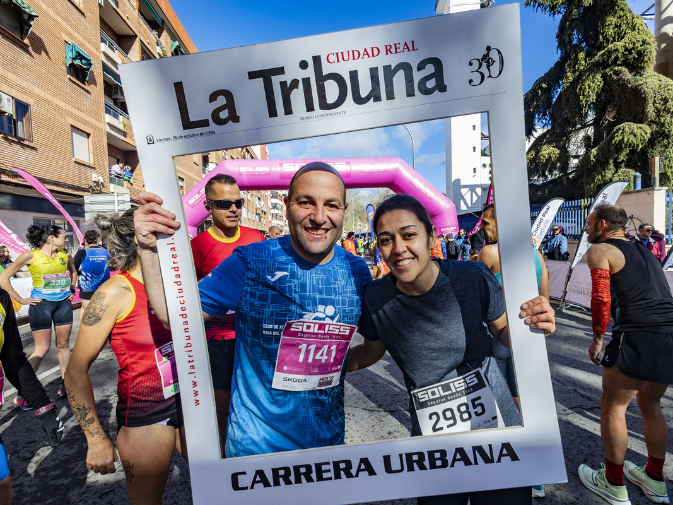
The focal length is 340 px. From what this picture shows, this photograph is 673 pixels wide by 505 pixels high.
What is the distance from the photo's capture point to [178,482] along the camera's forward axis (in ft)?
8.45

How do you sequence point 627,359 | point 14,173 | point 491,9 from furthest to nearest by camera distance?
point 14,173
point 627,359
point 491,9

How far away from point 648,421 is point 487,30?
260cm

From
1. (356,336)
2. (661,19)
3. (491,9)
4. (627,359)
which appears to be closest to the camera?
(491,9)

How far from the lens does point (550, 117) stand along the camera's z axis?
11875 mm

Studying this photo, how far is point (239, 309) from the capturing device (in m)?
1.38

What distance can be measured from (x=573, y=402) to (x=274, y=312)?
3.62 meters

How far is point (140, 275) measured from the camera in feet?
6.04

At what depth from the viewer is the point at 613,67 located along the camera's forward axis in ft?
41.8

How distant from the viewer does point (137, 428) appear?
1640 millimetres

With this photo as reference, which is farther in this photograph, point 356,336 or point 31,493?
point 356,336

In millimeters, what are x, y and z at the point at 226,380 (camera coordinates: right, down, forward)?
(-580, 681, 1848)

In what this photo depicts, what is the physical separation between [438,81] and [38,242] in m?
5.42

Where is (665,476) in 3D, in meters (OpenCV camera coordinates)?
(2.32, 1.58, 2.36)

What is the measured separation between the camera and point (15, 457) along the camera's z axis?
2947 millimetres

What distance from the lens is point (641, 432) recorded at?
289 cm

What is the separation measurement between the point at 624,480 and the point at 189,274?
10.4 ft

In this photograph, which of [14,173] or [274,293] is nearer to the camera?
[274,293]

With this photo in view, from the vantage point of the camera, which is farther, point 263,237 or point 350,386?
point 350,386

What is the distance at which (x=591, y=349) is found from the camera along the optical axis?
244cm

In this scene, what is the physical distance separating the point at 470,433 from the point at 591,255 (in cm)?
185

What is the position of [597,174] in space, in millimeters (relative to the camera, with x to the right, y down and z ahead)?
(10231, -3049, 13197)

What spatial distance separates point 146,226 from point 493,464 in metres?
1.44
